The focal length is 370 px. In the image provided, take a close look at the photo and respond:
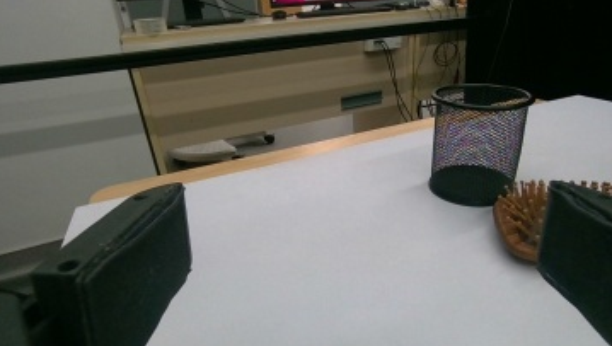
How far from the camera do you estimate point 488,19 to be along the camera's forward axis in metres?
1.370

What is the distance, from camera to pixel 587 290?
74 mm

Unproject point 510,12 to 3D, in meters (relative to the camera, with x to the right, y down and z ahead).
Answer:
(0.756, -0.593, 1.324)

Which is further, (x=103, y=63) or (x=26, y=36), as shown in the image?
(x=26, y=36)

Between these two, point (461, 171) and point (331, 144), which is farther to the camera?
point (331, 144)

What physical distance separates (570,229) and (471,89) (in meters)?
0.329

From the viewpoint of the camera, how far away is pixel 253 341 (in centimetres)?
22.9

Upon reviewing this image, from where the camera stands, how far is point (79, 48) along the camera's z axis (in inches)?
47.62

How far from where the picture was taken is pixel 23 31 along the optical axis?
1150 mm

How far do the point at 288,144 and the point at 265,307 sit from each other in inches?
79.08

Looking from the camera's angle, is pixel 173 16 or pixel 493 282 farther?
pixel 173 16

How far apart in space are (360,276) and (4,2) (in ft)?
4.487

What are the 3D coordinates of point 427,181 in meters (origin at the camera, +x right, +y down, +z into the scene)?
(0.134, 0.009, 0.401)

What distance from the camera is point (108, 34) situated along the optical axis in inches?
48.13

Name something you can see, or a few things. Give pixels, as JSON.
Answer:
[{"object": "mesh cup", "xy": [479, 144]}]

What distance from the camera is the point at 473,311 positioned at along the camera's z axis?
232mm

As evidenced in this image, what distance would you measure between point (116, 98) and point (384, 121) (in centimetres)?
119.7

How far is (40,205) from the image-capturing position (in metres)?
1.335
